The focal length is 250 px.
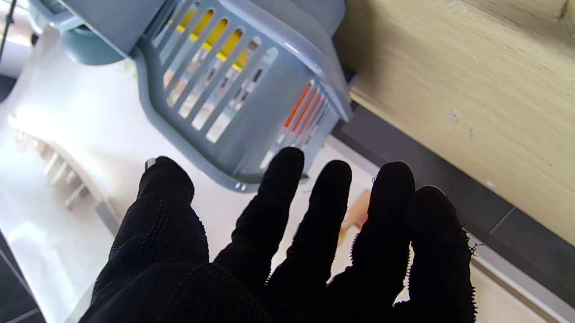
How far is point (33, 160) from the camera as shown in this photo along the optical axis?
94.9 cm

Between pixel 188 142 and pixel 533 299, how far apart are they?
66.6 centimetres

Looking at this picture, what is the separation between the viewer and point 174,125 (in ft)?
0.765

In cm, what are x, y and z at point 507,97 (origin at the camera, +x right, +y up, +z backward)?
(17.8, 5.4, -18.9)

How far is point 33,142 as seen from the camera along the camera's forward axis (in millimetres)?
948

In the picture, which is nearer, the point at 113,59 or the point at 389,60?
the point at 389,60

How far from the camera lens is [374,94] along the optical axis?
16.56 inches

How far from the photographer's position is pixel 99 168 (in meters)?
0.871

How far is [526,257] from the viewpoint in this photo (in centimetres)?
46.1

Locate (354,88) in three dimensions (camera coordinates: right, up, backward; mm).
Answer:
(143, 149, -469)

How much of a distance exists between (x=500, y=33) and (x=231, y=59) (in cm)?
19.2

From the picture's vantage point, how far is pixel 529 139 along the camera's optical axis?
0.219 m

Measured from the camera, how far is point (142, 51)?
0.248 metres

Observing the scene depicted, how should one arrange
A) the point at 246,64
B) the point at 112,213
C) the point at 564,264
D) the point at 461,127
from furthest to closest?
the point at 112,213, the point at 564,264, the point at 461,127, the point at 246,64

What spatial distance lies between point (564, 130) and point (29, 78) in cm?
142.7

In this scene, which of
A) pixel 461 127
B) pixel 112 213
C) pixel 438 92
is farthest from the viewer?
pixel 112 213

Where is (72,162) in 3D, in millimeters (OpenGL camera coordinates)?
(-771, 15, -903)

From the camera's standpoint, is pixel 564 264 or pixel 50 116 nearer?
pixel 564 264

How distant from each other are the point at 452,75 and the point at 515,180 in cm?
23.3

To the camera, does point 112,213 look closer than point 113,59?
No

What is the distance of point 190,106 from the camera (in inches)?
9.30

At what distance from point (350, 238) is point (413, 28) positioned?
1.621 ft

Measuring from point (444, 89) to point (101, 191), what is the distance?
3.353 ft
